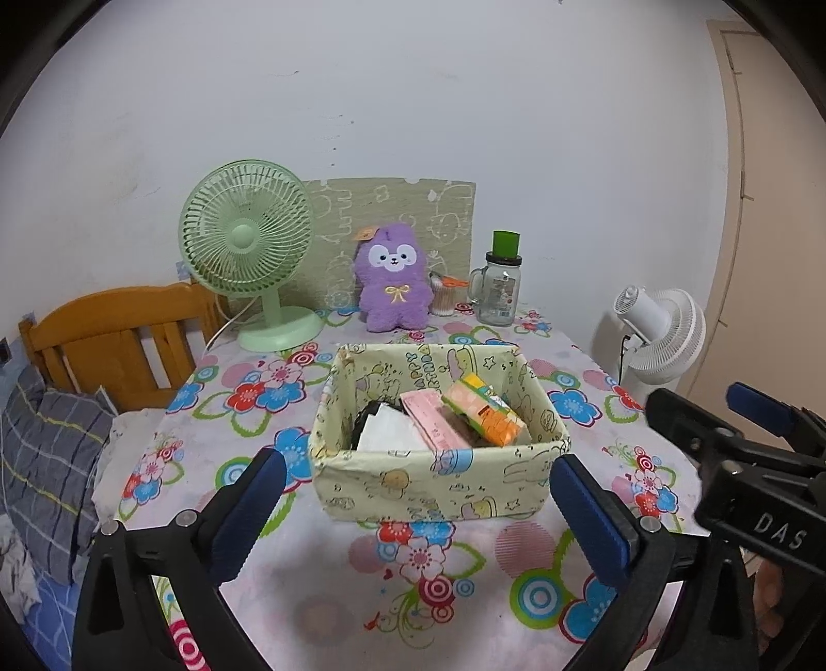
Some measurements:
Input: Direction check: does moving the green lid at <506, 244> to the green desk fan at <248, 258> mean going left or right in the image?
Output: left
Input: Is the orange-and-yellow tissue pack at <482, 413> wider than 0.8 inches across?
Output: yep
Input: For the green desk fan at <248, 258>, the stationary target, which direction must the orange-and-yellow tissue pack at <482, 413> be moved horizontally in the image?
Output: left
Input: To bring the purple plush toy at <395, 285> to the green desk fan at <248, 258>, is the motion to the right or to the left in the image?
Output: left
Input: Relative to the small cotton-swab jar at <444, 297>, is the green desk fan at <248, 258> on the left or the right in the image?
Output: left
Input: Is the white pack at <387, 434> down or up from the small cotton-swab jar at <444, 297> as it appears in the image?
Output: down
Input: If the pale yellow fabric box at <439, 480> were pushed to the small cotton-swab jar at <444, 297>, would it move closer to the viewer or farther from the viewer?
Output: farther
